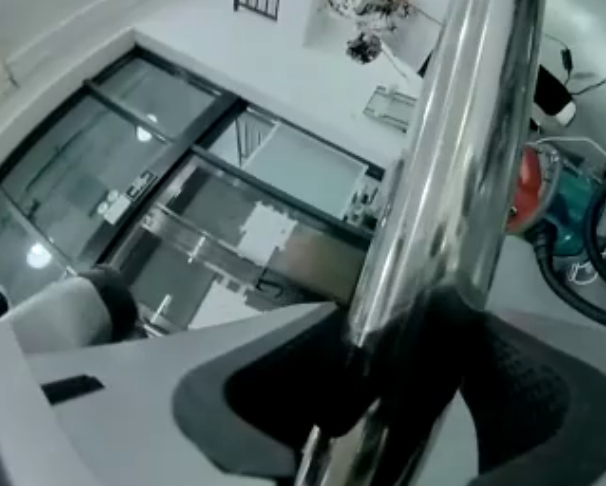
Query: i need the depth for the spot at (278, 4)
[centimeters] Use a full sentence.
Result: In camera coordinates, the spot at (278, 4) has a depth of 335 centimeters.
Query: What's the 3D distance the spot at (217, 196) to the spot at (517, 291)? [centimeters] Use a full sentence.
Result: The direct distance between the spot at (217, 196) and the spot at (517, 291) works out to 289 centimeters.
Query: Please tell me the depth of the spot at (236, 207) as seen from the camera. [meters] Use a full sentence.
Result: The range from the camera to the spot at (236, 207) is 3.15 meters.
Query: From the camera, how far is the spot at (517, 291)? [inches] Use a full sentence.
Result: The z-distance from the camera to the spot at (517, 291) is 40 inches.
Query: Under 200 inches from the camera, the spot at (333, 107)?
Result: yep
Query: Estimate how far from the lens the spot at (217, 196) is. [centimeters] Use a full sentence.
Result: Seen from the camera, the spot at (217, 196) lies at a depth of 316 centimeters.
